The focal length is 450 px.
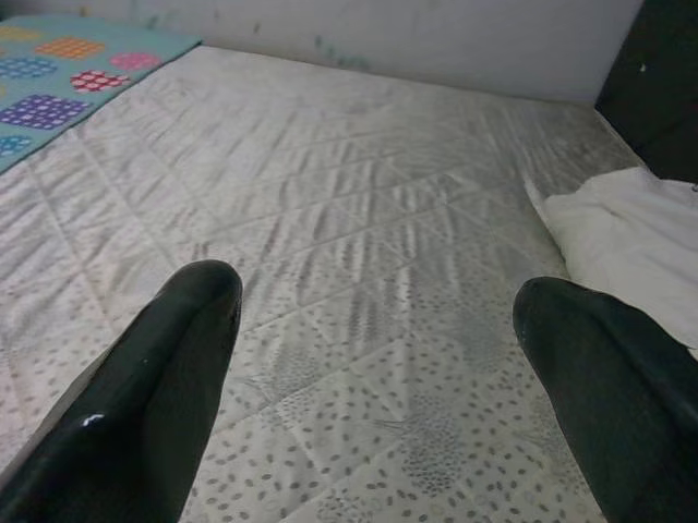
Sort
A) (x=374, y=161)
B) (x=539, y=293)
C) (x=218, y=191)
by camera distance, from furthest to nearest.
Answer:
1. (x=374, y=161)
2. (x=218, y=191)
3. (x=539, y=293)

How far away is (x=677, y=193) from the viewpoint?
622mm

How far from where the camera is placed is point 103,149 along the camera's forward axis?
2.562 feet

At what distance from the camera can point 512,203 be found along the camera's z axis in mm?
824

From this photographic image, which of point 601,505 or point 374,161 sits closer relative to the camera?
point 601,505

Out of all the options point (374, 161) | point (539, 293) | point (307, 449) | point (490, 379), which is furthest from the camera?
point (374, 161)

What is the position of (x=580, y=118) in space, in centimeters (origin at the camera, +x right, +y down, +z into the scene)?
(61.0, -39.2, 119.8)

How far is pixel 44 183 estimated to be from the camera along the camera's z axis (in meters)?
0.686

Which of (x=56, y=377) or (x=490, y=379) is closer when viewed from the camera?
(x=56, y=377)

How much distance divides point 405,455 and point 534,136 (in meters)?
0.897

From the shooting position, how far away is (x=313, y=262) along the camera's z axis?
2.041ft

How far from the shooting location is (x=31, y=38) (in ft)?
3.629

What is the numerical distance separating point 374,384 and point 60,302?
37.9 cm

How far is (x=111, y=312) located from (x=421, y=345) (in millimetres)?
368

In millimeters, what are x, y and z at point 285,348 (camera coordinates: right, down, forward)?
(-81, 99, 505)

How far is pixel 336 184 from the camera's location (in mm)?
788

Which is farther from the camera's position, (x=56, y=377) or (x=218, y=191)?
(x=218, y=191)

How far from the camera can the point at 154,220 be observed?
0.648m

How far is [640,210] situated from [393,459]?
452mm

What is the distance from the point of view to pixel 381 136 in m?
0.964

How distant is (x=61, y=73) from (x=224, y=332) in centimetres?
118.9

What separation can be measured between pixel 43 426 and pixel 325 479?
38.4 centimetres

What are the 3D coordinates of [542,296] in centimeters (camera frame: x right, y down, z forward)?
(4.0, 0.8, 9.5)
